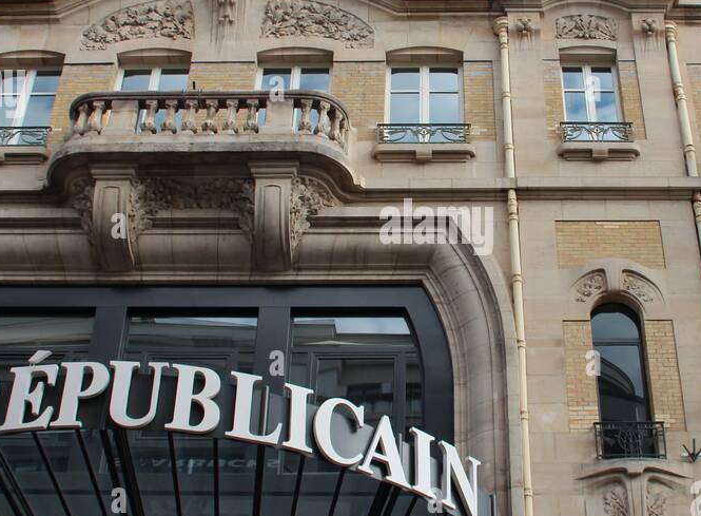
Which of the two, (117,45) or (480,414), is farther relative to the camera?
(117,45)

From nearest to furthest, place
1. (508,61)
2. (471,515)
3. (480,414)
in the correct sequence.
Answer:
(471,515), (480,414), (508,61)

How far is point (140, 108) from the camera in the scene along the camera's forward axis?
16.0 m

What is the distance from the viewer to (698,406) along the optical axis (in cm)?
1343

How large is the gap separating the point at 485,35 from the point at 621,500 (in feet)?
29.2

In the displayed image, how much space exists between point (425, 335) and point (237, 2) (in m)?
7.57

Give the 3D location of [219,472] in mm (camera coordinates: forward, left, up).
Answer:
(13941, 1780, -2938)

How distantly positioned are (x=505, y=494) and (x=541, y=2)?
364 inches

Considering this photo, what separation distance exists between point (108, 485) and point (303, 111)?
6.30m

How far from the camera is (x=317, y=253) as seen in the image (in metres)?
15.5

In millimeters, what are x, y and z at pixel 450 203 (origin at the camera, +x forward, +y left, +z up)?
(15785, -1583, 862)

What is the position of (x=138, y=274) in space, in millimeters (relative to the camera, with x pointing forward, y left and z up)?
(15834, 3245, -266)

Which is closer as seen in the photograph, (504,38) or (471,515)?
(471,515)

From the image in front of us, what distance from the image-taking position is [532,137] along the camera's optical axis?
1636 cm

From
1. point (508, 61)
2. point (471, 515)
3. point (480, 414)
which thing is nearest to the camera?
point (471, 515)

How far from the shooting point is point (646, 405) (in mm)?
13753

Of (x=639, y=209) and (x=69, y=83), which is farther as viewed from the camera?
(x=69, y=83)

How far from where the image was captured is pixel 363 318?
1535cm

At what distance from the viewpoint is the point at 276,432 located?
10.4m

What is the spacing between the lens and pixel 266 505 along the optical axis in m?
13.6

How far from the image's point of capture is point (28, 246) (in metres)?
16.1

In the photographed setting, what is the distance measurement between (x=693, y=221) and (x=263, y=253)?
663cm

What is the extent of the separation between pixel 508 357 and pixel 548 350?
23.6 inches
